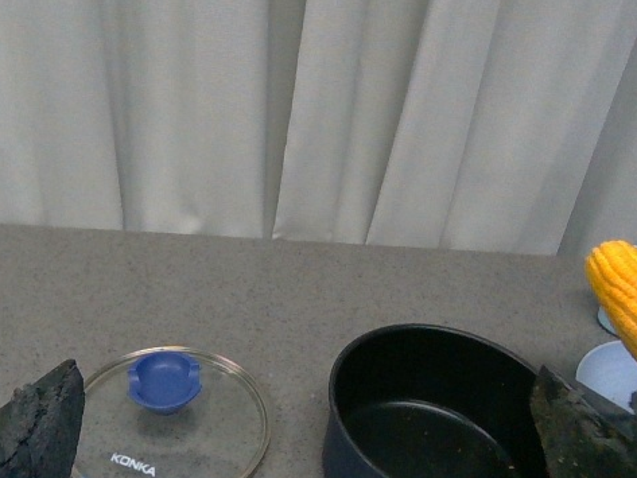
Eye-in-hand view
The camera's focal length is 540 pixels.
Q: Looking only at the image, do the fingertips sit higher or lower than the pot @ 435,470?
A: In the image, the fingertips appear higher than the pot @ 435,470.
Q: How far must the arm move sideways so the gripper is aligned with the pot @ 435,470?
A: Maybe 13.2 centimeters to the right.
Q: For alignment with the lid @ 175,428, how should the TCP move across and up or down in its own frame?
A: In the tool frame, pointing the fingers straight at the lid @ 175,428 calls for a shift of 7.4 centimeters to the left and 25.8 centimeters down.
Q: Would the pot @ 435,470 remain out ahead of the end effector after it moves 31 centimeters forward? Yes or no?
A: no
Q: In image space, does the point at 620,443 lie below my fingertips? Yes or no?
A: Yes.
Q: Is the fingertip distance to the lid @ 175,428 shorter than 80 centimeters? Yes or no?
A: yes
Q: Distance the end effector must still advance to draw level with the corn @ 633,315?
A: About 19.1 centimeters along the axis.
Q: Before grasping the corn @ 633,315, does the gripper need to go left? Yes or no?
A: no
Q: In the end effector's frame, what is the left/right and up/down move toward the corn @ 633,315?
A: It's 22.1 centimeters to the right and 11.2 centimeters down in the gripper's frame.
